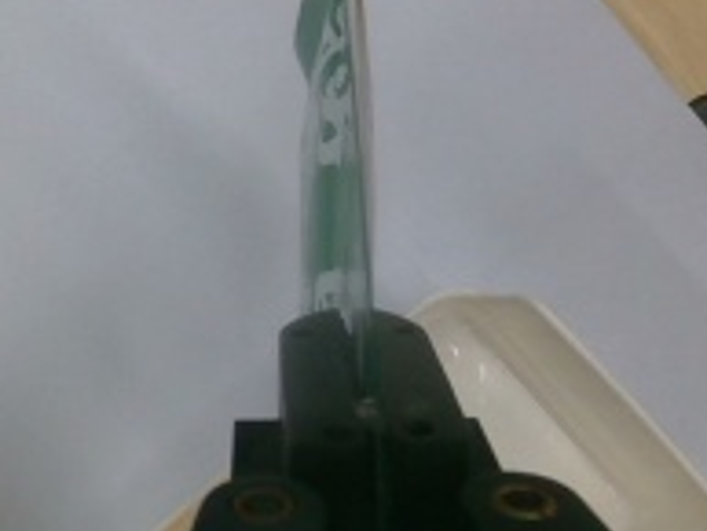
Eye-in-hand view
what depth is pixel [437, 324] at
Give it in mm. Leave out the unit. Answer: 348
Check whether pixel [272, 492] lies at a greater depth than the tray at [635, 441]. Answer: No
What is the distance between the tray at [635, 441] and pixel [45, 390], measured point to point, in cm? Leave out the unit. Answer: 26.2
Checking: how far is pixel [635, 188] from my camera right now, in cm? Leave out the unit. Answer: 36.0
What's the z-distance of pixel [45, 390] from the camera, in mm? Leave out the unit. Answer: 359
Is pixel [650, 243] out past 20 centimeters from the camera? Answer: Yes
